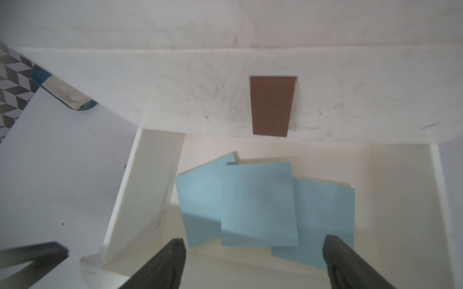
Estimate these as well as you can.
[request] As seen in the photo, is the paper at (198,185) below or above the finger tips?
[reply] The paper at (198,185) appears above the finger tips in the photo.
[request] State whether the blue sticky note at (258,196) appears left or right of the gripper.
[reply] My answer: right.
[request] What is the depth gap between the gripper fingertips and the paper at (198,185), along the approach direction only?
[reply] That'd be 9.8 centimeters.
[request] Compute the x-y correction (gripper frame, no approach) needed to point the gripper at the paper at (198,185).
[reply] The sideways and vertical offset from the gripper's axis to the paper at (198,185) is 5.7 centimeters left and 3.8 centimeters down.
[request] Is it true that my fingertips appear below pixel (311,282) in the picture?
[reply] No.
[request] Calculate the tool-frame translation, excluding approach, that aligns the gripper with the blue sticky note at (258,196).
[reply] Move the gripper 1.4 centimeters right and 3.1 centimeters down.
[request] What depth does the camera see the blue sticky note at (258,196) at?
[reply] 17.3 centimeters or so.
